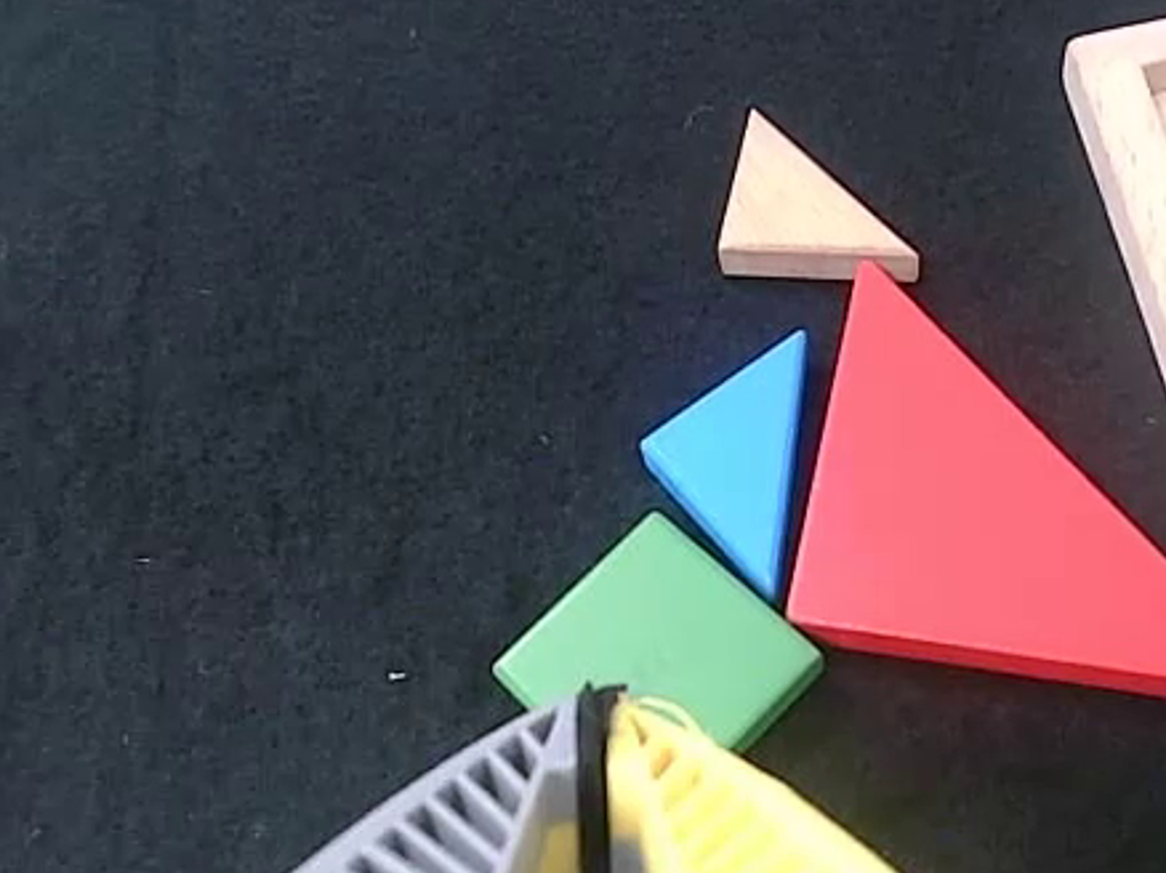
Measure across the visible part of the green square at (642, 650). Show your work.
Actual size ≈ 3.5 cm
Opposite edges: (574, 586), (746, 749)
Size in the image = √((746 − 574)² + (749 − 586)²) = 237 px
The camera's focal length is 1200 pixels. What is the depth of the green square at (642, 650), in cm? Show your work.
Distance = focal length × actual size ÷ size in the image = 1200 × 3.5 ÷ 237 = 17.7 cm
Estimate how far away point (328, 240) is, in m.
0.23
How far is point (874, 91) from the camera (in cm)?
21.5
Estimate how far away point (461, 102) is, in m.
0.23
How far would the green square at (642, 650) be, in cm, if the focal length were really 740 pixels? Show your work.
Distance = focal length × actual size ÷ size in the image = 740 × 3.5 ÷ 237 = 10.9 cm
